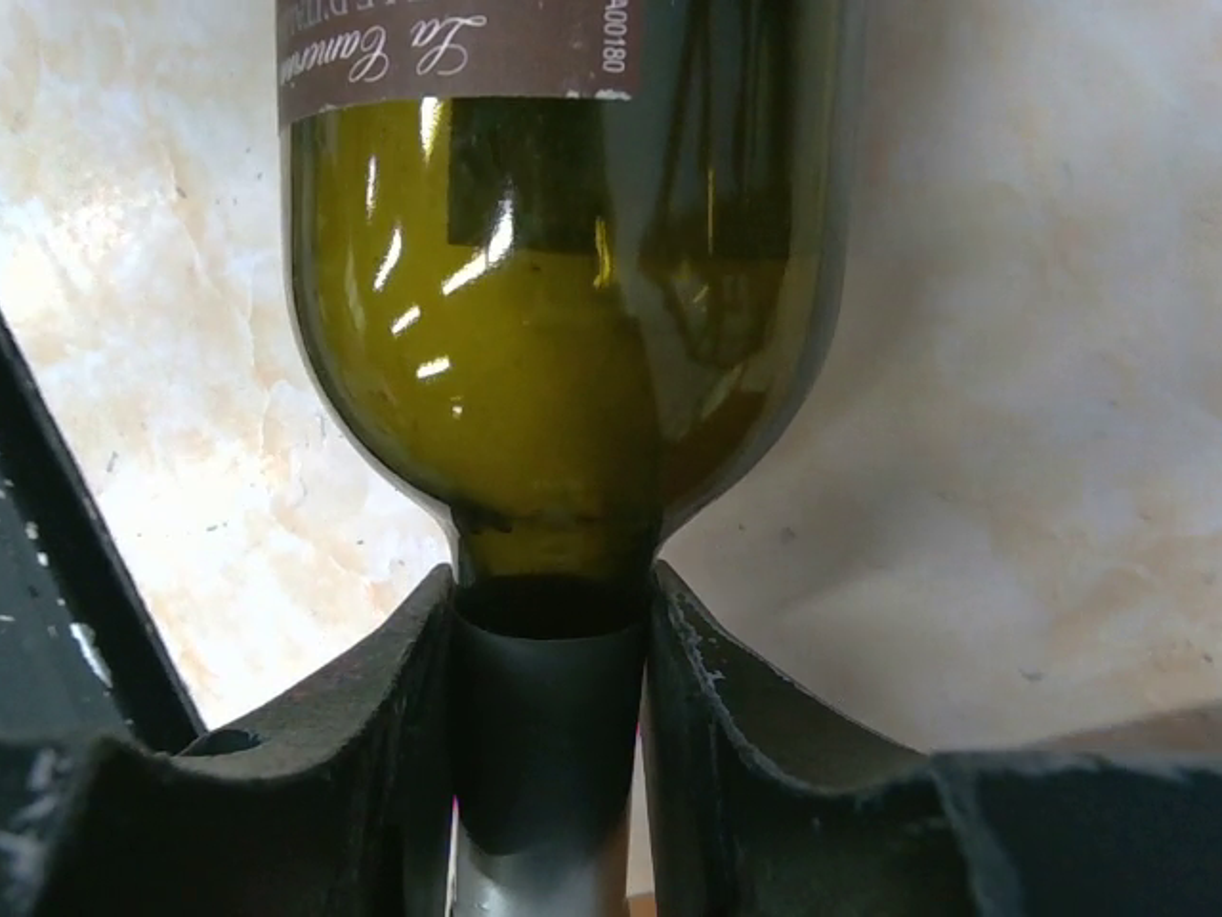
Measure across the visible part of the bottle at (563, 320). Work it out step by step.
True span: about 6.8 cm
Edges: (296, 320), (831, 320)
Apparent span = 831 - 296 = 535 px
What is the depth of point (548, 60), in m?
0.08
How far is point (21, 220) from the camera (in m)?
0.20
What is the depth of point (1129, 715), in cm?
14.6
